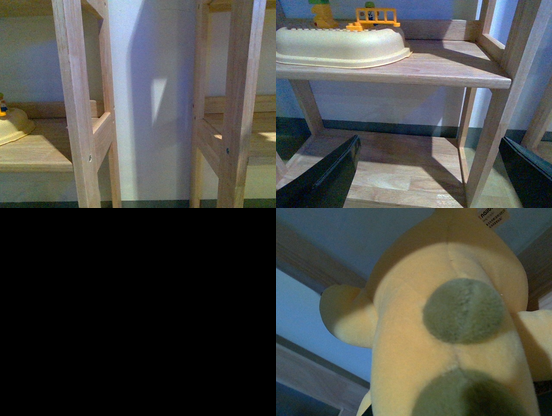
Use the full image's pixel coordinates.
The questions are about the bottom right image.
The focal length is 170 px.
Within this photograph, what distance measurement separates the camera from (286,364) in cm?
39.2

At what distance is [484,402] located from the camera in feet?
0.233

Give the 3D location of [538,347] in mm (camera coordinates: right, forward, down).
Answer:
(69, 94, 19)

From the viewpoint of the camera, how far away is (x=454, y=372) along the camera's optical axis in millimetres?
79

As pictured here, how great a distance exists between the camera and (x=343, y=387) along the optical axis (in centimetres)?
42.7

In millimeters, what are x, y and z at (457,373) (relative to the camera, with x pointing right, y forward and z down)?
(20, 79, 27)

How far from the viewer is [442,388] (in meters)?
0.077

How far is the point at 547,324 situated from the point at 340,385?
1.488 ft

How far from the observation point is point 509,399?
7.5 centimetres

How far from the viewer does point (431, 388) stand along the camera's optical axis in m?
0.079

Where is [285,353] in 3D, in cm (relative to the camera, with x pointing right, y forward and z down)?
(-30.3, 40.2, 9.3)

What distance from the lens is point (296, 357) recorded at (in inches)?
16.07

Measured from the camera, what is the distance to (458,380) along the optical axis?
3.02 inches
